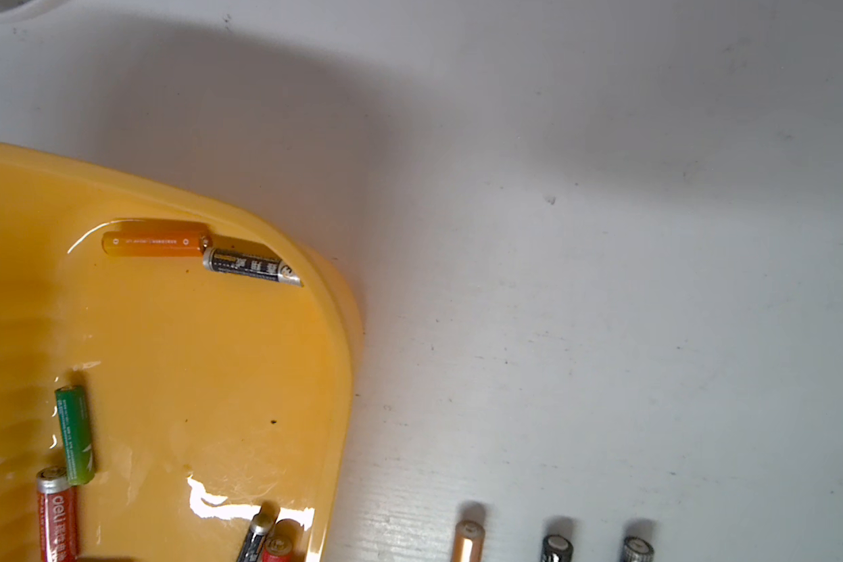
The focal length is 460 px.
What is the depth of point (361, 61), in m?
0.18
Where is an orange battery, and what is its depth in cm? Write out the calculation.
Location: (165, 242)
Opposite edges: (102, 243), (208, 243)
Size in pixels = 208 - 102 = 106 px
Actual size ≈ 4.6 cm
Distance from the camera = focal length * actual size / size in pixels = 460 * 4.6 / 106 = 20.0 cm
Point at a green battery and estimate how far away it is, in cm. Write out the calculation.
Location: (71, 397)
Opposite edges: (68, 385), (83, 484)
Size in pixels = sqrt((83 - 68)^2 + (484 - 385)^2) = 100 px
Actual size ≈ 4.4 cm
Distance from the camera = focal length * actual size / size in pixels = 460 * 4.4 / 100 = 20.2 cm
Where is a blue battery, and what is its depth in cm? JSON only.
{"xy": [639, 554], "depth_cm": 19.9}
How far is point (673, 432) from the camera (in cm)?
20.1
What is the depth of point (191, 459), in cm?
21.5
